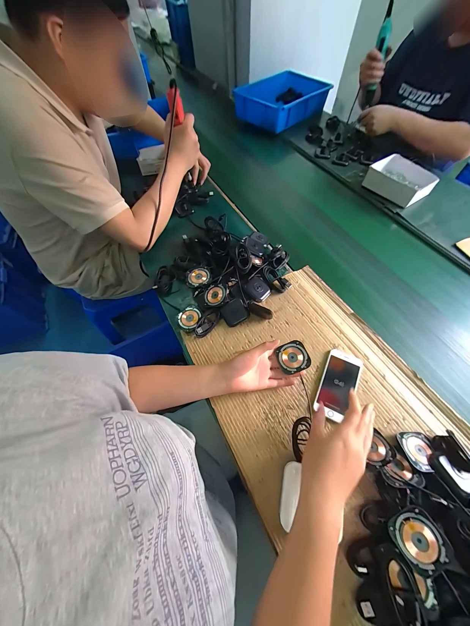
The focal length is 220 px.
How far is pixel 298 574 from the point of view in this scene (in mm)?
247

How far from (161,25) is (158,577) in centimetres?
279.5

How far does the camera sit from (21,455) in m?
0.17

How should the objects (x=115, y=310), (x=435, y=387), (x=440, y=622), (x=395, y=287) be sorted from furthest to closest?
1. (x=115, y=310)
2. (x=395, y=287)
3. (x=435, y=387)
4. (x=440, y=622)

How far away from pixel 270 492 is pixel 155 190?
0.71 meters

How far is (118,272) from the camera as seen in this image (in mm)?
757

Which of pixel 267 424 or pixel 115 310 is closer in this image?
pixel 267 424

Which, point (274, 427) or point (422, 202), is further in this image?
point (422, 202)

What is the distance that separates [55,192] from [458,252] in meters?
1.02

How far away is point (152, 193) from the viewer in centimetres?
59.2

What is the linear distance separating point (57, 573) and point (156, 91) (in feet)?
5.04

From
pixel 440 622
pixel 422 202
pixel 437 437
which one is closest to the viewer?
pixel 440 622

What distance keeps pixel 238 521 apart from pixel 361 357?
440 mm

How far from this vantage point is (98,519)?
189mm

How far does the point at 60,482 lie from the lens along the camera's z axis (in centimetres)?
18.1

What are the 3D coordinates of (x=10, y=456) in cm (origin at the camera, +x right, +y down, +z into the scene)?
(-17.1, 10.9, 17.0)

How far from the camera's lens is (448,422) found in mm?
409

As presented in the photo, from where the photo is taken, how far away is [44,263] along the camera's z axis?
715mm

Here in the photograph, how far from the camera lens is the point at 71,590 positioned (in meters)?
0.15

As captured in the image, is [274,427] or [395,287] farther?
[395,287]

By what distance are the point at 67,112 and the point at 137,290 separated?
49.6 cm

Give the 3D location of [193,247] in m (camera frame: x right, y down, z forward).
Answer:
(-0.120, -0.187, 0.637)

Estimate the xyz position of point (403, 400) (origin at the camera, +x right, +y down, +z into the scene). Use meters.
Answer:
(0.319, 0.166, 0.423)
